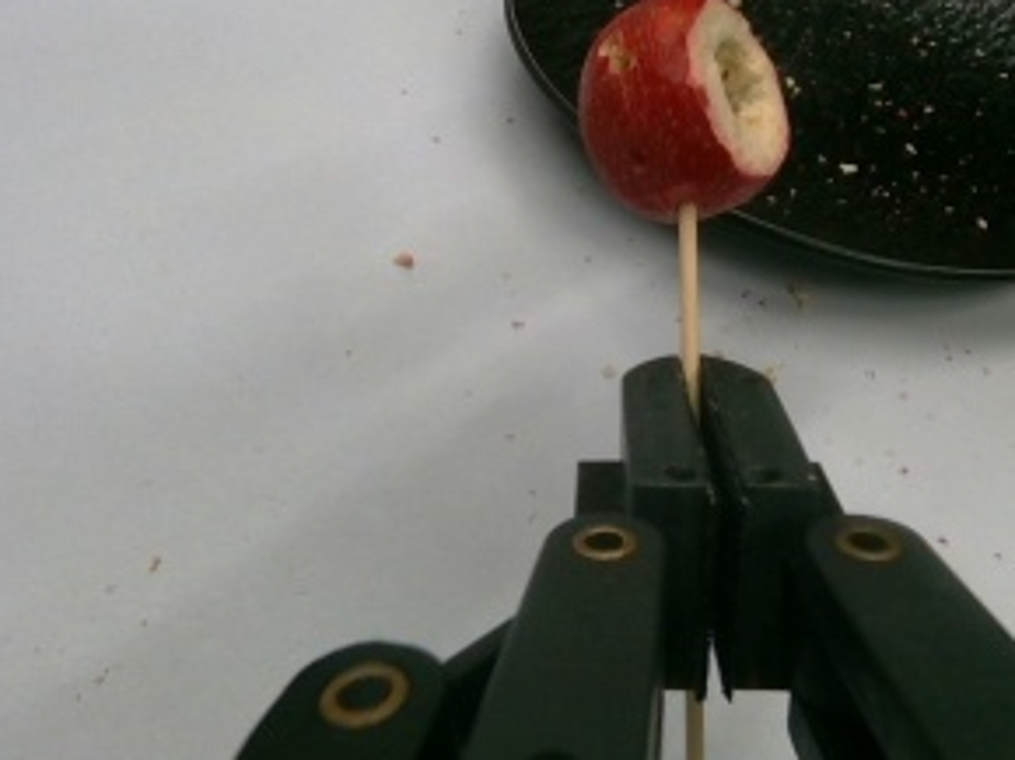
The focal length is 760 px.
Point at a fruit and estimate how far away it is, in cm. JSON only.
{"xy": [684, 124], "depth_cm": 8.2}
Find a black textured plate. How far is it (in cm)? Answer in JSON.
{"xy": [988, 162], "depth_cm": 22.3}
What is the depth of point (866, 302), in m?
0.194
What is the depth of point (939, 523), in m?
0.157
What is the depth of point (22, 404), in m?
0.144
